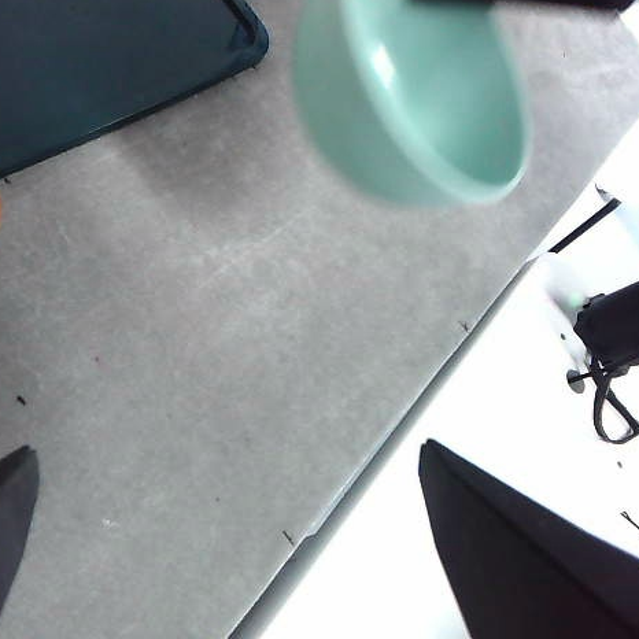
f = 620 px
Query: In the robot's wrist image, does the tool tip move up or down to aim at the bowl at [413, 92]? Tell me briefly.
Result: It has to go up to point at the bowl at [413, 92].
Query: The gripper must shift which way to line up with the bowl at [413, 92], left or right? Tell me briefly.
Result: Right for the bowl at [413, 92].
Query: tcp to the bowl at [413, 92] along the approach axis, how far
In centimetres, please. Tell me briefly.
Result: That'd be 24 centimetres.
